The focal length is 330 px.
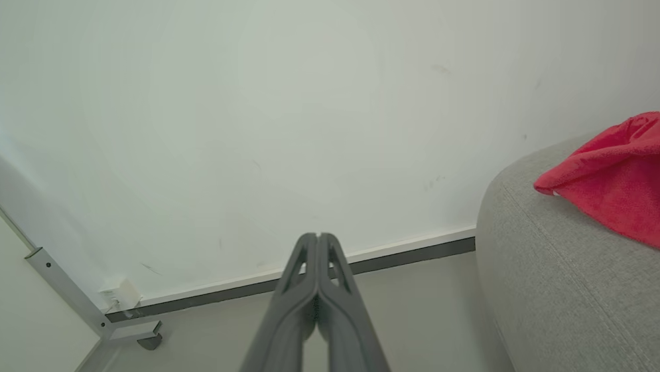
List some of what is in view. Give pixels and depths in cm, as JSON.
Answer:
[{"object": "seat", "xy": [596, 315], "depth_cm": 23.7}]

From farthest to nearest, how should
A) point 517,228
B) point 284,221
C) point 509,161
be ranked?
point 284,221, point 509,161, point 517,228

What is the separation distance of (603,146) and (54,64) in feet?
3.18

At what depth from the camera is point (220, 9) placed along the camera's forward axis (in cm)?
62.0

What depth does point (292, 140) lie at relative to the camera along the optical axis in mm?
717

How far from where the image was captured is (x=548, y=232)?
0.32 meters

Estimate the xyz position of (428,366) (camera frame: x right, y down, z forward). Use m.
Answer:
(0.181, 0.332, 0.568)

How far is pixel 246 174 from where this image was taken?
762 mm

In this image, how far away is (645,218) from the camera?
9.82 inches

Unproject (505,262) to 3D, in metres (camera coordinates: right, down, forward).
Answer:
(0.203, 0.088, 0.371)

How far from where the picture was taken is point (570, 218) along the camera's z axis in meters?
0.31

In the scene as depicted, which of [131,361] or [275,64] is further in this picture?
[131,361]

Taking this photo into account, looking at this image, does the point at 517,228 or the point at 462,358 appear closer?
the point at 517,228

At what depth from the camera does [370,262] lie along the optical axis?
2.722 ft

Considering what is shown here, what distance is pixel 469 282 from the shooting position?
71.0 cm

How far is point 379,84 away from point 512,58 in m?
0.24

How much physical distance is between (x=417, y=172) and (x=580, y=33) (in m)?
0.36

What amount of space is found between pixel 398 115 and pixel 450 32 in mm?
165
